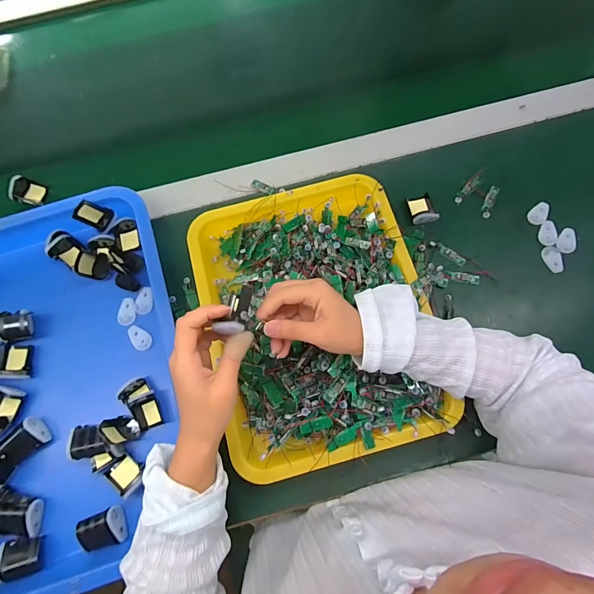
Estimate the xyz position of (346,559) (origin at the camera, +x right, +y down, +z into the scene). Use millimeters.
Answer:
(38, 203, 268)

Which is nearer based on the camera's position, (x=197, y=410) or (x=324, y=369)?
(x=197, y=410)

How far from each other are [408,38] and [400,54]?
58 millimetres

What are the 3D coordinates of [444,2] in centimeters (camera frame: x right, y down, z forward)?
(52.9, -105.1, 123.6)

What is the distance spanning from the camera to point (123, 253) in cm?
45.7

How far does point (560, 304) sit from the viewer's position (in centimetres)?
44.6

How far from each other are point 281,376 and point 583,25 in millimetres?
1524

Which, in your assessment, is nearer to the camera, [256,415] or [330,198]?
[256,415]

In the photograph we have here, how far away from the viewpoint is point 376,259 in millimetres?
420

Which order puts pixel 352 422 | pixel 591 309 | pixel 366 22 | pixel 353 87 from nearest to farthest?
pixel 352 422, pixel 591 309, pixel 366 22, pixel 353 87

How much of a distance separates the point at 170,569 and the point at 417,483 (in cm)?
22.6

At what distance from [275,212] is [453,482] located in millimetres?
354

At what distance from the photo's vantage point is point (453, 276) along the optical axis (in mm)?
447

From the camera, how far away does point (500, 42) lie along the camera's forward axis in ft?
4.094

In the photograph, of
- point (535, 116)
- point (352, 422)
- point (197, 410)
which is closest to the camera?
point (197, 410)

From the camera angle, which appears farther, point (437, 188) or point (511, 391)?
point (437, 188)

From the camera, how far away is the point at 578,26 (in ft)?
3.671

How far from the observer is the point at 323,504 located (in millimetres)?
383

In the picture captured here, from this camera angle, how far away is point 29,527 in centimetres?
36.6

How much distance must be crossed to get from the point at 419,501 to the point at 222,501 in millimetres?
175

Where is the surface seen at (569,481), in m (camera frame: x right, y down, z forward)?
(0.183, 0.124, 0.232)

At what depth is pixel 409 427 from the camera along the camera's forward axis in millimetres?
371

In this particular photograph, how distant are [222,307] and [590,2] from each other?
1535 millimetres
